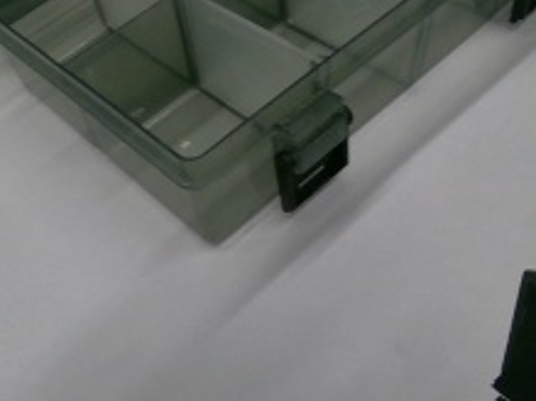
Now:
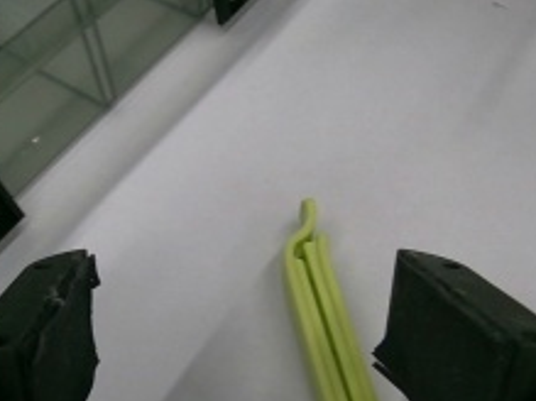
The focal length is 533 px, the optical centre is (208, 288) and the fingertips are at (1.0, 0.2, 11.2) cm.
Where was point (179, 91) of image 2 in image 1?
[472, 78]
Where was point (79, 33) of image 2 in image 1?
[421, 18]
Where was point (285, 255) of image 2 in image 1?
out of view
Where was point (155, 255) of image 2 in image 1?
[461, 209]
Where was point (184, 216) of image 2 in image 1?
[486, 179]
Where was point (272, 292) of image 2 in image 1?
out of view
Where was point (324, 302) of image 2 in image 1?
out of view
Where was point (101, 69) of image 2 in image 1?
[420, 51]
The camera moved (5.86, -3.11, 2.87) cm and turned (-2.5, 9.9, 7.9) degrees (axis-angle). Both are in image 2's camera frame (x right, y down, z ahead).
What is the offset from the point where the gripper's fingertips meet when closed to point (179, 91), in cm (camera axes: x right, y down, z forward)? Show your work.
Match in image 1: (472, 78)
Lens distortion: small
Corrected for the turn = (472, 78) rotated by (2.5, -9.9, -7.9) degrees = (339, 38)
Parallax in x = 339 − 179 = 160 px
Pixels from centre = 339 − 208 = 131 px
Depth = (focal length × move right − pixels from centre × move ahead) / parallax = (533 × 5.86 − 131 × 2.87) / 160 = (3123.38 − 375.97) / 160 = 2747.41 / 160 = 17.2 cm
Right of the camera = (x − centre x) × depth / focal length = (179 − 208) × 17.2 / 533 = -0.9 cm
Down from the camera = (y − centre y) × depth / focal length = (91 − 288) × 17.2 / 533 = -6.4 cm
From the fingertips = (right, down, depth) − fingertips = (-0.9, -6.4, 17.2) − (1.0, 0.2, 11.2) = (-1.9, -6.6, 6.0) cm
Is that point where the fingertips would close? no
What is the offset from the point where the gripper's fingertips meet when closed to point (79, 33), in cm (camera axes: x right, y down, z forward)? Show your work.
Match in image 1: (421, 18)
Lens distortion: small
Corrected for the turn = (421, 18) rotated by (2.5, -9.9, -7.9) degrees = (285, -19)
Parallax in x = 285 − 79 = 206 px
Pixels from centre = 285 − 208 = 77 px
Depth = (focal length × move right − pixels from centre × move ahead) / parallax = (533 × 5.86 − 77 × 2.87) / 206 = (3123.38 − 220.99) / 206 = 2902.39 / 206 = 14.1 cm
Right of the camera = (x − centre x) × depth / focal length = (79 − 208) × 14.1 / 533 = -3.4 cm
Down from the camera = (y − centre y) × depth / focal length = (33 − 288) × 14.1 / 533 = -6.7 cm
From the fingertips = (right, down, depth) − fingertips = (-3.4, -6.7, 14.1) − (1.0, 0.2, 11.2) = (-4.4, -6.9, 2.9) cm
Is that point where the fingertips would close? no
